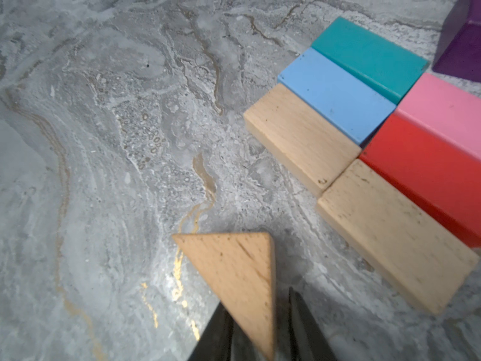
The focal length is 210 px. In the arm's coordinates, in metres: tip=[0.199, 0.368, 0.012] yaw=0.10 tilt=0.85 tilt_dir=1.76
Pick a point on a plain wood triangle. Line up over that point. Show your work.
Plain wood triangle: at (238, 279)
Where the gripper would land: (264, 306)
Error right in the image ≈ -0.008 m
Error up in the image ≈ 0.011 m
Image right, in the arm's axes = (cos(yaw), sin(yaw)) = (cos(0.10), sin(0.10)) = (0.995, 0.100)
Image up, in the arm's axes = (-sin(yaw), cos(yaw)) = (-0.100, 0.995)
Move = error right × image right + error up × image up = -0.008 × (0.995, 0.100) + 0.011 × (-0.100, 0.995) = (-0.009, 0.010) m
Target = tip + move = (0.199, 0.368) + (-0.009, 0.010) = (0.190, 0.378) m
Distance to move = √((-0.009)² + 0.010²) = 0.013 m
Lined up before moving (within 0.02 m)? 0.013 < 0.02, so yes
